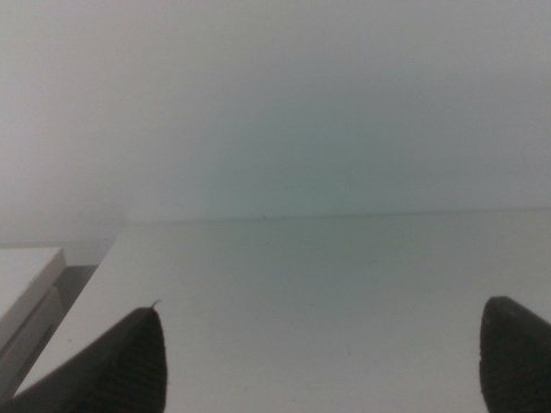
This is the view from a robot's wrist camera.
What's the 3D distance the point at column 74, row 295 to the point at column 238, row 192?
It comes to 22.2cm.
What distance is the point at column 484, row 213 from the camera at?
Approximately 62.7cm.
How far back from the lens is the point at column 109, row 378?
Maybe 9.2cm.
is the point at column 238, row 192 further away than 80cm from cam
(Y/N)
N
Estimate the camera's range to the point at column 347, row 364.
Estimated at 39.8cm.
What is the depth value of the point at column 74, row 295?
Its depth is about 61.4cm.
